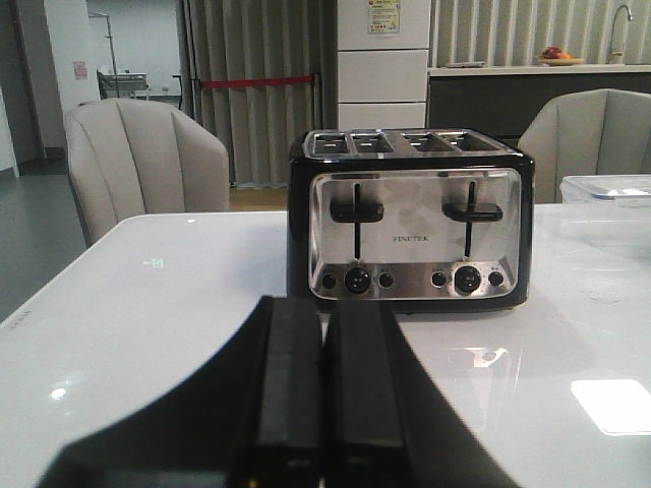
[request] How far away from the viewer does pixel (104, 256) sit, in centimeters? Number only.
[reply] 72.9
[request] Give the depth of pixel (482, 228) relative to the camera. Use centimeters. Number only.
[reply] 51.2
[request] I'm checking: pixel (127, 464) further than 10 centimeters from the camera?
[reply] no
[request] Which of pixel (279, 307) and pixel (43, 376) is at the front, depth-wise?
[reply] pixel (279, 307)
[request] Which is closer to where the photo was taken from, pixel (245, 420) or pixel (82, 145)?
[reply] pixel (245, 420)
